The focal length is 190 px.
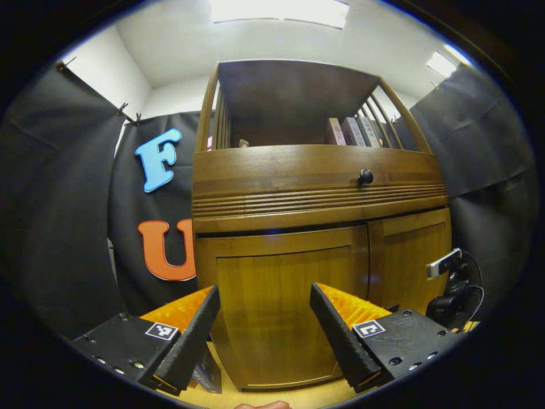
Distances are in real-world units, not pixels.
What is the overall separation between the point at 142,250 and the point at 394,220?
0.821 metres

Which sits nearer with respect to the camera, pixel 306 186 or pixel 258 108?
pixel 306 186

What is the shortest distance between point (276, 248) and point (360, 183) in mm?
183

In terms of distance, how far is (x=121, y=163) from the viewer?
1.920 feet

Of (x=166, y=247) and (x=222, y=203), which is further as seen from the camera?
(x=166, y=247)

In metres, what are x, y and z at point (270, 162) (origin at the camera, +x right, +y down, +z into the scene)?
(-0.003, -0.072, 0.269)

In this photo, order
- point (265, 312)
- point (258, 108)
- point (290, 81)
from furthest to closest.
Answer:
point (258, 108), point (290, 81), point (265, 312)

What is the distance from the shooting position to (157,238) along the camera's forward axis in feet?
1.990

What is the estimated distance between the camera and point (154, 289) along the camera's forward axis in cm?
54.9

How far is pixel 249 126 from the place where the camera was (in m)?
0.674

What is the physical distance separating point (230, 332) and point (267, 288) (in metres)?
0.114

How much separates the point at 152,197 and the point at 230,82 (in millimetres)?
583

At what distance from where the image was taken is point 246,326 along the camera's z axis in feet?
0.730

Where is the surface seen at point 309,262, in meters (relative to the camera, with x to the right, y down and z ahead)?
(0.055, 0.097, 0.250)

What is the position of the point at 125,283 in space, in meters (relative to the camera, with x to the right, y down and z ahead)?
(-0.623, 0.378, 0.510)

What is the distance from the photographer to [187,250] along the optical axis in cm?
63.3

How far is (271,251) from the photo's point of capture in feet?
0.800

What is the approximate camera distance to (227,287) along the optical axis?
229mm

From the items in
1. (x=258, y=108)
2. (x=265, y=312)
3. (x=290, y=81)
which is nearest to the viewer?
(x=265, y=312)

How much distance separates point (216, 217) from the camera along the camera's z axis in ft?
0.786

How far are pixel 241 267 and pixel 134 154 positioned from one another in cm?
80.0

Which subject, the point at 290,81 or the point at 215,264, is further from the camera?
the point at 290,81

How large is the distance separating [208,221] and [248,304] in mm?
151
